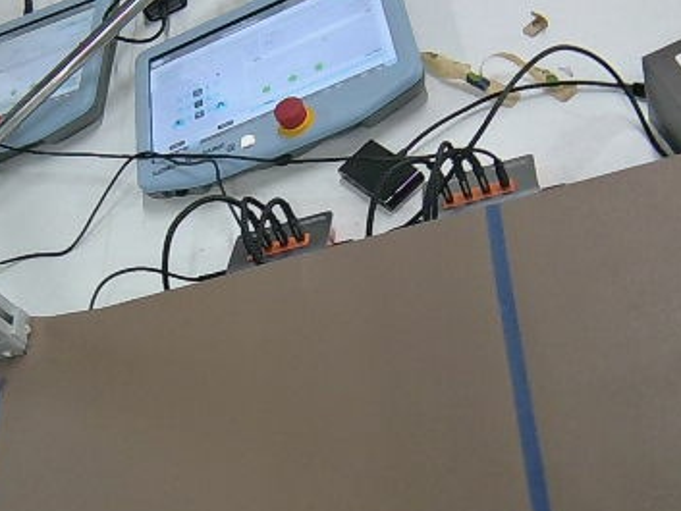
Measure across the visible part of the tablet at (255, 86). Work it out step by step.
True size ≈ 29.3 cm
Edges: (137, 139), (406, 19)
Size in pixels = √((406 − 137)² + (139 − 19)²) = 295 px
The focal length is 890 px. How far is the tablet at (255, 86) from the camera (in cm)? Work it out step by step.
Distance = focal length × true size ÷ size in pixels = 890 × 29.3 ÷ 295 = 88.4 cm
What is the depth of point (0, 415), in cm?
68.7
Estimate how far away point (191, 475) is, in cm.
58.9
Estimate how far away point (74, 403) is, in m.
0.662
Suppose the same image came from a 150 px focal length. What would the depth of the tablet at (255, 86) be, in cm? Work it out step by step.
Distance = focal length × true size ÷ size in pixels = 150 × 29.3 ÷ 295 = 14.9 cm
